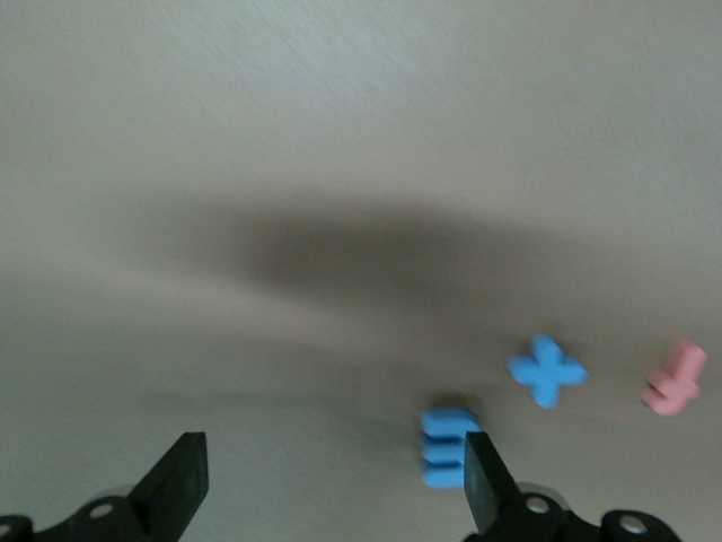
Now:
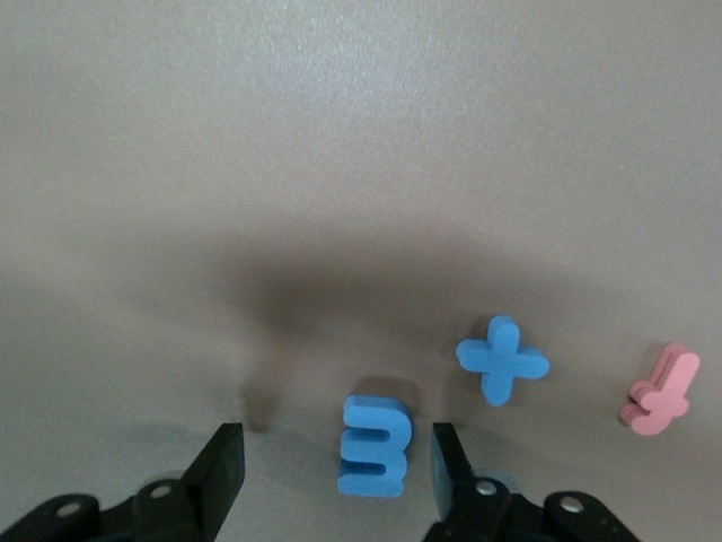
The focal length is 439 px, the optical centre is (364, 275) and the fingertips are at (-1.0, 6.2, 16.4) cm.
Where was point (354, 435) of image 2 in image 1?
[434, 441]
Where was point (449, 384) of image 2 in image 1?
[504, 392]
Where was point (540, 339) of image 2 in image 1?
[575, 349]
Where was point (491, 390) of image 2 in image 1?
[540, 394]
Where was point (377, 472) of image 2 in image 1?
[456, 469]
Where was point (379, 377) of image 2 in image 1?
[446, 392]
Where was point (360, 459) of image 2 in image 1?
[441, 459]
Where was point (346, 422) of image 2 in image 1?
[425, 432]
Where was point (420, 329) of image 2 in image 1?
[477, 352]
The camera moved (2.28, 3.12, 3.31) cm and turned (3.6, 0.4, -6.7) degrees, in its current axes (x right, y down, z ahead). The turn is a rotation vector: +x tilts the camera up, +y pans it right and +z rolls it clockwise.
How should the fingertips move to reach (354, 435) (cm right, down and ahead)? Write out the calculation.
In image 1: (434, 441)
Lens distortion: small
With the camera's turn undone = (434, 441) rotated by (-3.6, -0.4, 6.7) degrees = (411, 480)
Parallax in x = 411 − 354 = 57 px
Pixels from centre = 411 − 364 = 47 px
Depth = (focal length × move right − pixels from centre × move ahead) / parallax = (439 × 2.28 − 47 × 3.31) / 57 = (1000.92 − 155.57) / 57 = 845.35 / 57 = 14.8 cm
Right of the camera = (x − centre x) × depth / focal length = (354 − 364) × 14.8 / 439 = -0.3 cm
Down from the camera = (y − centre y) × depth / focal length = (435 − 275) × 14.8 / 439 = 5.4 cm
From the fingertips = (right, down, depth) − fingertips = (-0.3, 5.4, 14.8) − (-1.0, 6.2, 16.4) = (0.7, -0.8, -1.6) cm
Would the fingertips close on that exact spot? yes
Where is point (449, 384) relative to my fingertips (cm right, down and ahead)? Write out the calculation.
In image 1: (504, 392)
Lens distortion: small
With the camera's turn undone = (504, 392) rotated by (-3.6, -0.4, 6.7) degrees = (487, 438)
Parallax in y = 438 − 384 = 54 px
Pixels from centre = 438 − 275 = 163 px
Depth = (focal length × move down − pixels from centre × move ahead) / parallax = (439 × 3.12 − 163 × 3.31) / 54 = (1369.68 − 539.53) / 54 = 830.15 / 54 = 15.4 cm
Right of the camera = (x − centre x) × depth / focal length = (449 − 364) × 15.4 / 439 = 3.0 cm
Down from the camera = (y − centre y) × depth / focal length = (384 − 275) × 15.4 / 439 = 3.8 cm
From the fingertips = (right, down, depth) − fingertips = (3.0, 3.8, 15.4) − (-1.0, 6.2, 16.4) = (4.0, -2.4, -1.0) cm
Would the fingertips close on that exact spot? no
